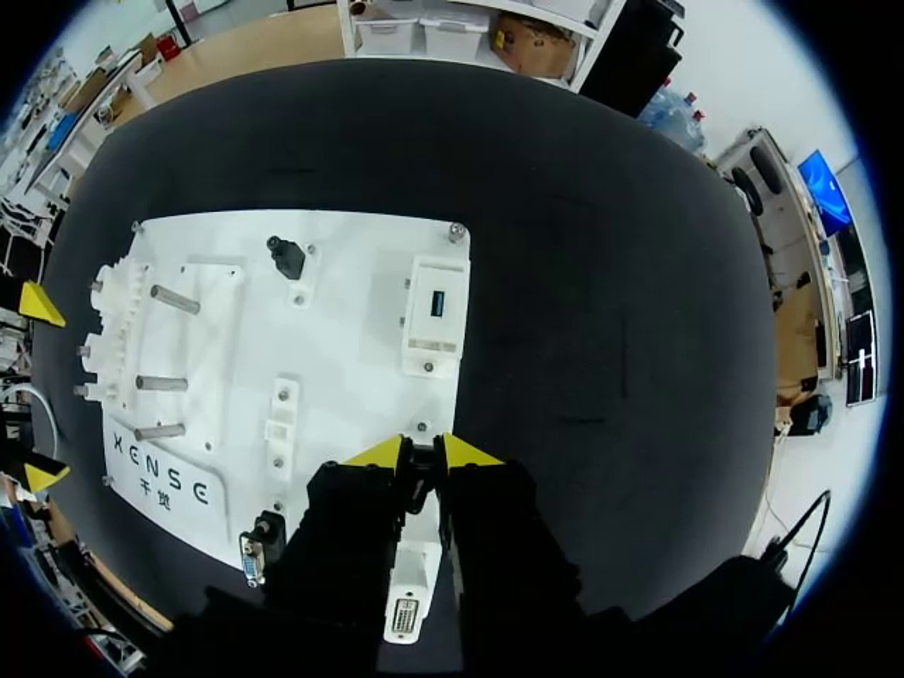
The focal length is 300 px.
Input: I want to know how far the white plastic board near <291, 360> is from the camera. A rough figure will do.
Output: ~149 millimetres
